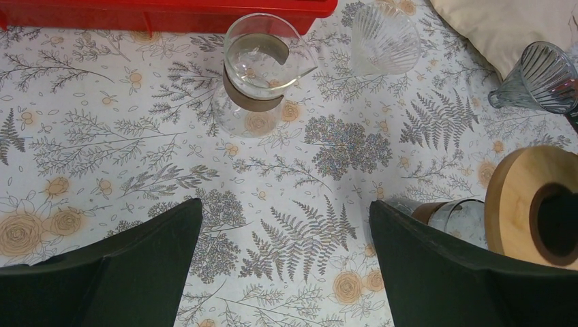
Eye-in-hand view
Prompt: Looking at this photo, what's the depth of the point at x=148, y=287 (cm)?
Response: about 9.3 centimeters

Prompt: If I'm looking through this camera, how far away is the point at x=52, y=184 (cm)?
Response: about 30.7 centimeters

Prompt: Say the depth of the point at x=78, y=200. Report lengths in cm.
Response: about 31.1 centimeters

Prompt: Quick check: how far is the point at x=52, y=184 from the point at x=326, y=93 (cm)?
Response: about 34.2 centimeters

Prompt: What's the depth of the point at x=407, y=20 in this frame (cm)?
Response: about 46.9 centimeters

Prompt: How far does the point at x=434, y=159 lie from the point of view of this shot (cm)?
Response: about 43.6 centimeters

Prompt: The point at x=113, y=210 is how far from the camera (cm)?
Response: about 31.8 centimeters

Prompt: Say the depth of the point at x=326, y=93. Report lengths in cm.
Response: about 40.9 centimeters

